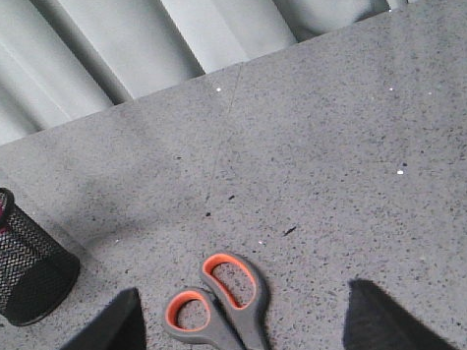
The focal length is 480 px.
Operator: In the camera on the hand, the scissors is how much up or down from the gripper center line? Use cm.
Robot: Should be 13.5 cm down.
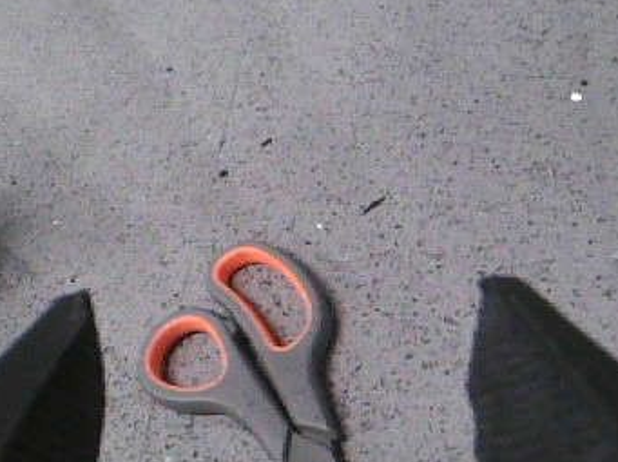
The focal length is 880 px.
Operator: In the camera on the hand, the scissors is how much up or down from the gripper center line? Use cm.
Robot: Should be 14.1 cm down.
